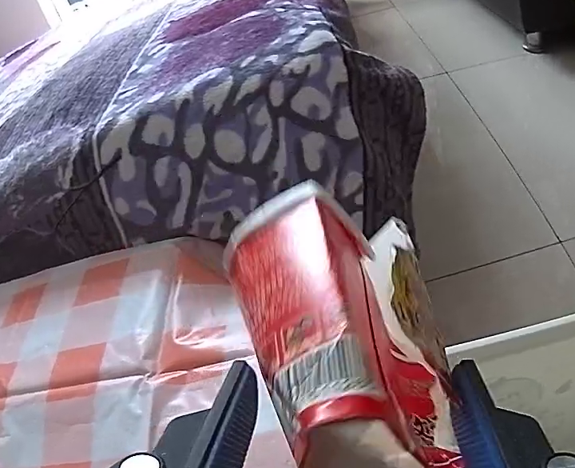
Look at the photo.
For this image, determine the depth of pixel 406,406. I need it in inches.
around 3.8 in
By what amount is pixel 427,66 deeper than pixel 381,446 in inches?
around 40.2 in
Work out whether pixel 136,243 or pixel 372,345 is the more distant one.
pixel 136,243
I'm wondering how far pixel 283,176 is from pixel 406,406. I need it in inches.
around 14.5 in
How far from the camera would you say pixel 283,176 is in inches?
around 17.8 in
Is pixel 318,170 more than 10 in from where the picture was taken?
yes
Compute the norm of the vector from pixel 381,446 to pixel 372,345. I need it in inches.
around 0.9 in
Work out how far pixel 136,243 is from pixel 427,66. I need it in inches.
around 34.5 in
